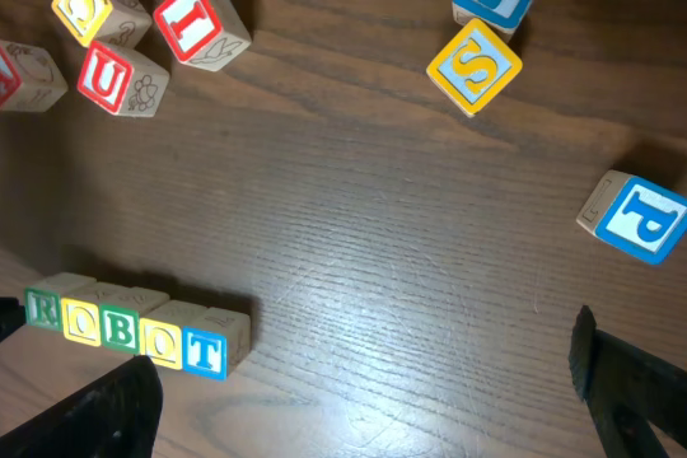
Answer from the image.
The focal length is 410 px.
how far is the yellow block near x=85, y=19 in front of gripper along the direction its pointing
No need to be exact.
17 cm
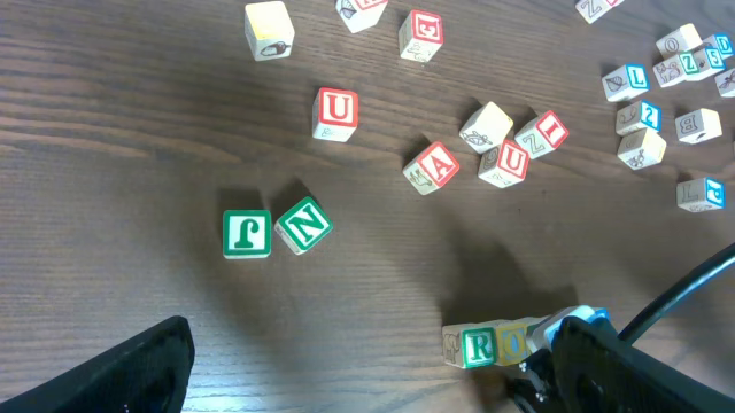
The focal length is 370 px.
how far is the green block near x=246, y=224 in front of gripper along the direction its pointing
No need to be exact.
15 cm
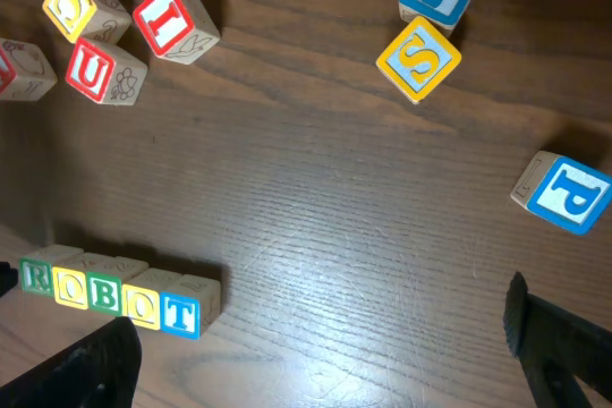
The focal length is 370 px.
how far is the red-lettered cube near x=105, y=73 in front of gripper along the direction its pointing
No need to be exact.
16 cm
